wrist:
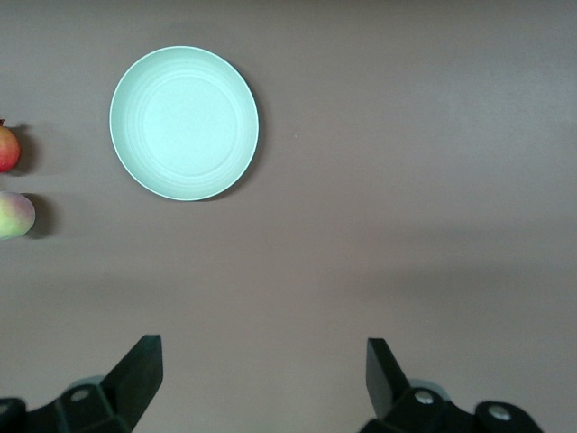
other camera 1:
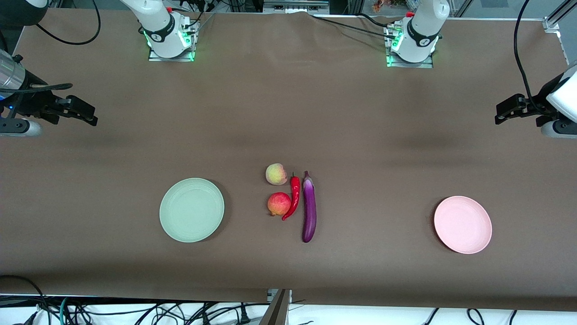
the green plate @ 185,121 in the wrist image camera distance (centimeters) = 54.3
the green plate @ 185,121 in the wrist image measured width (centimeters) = 23.1
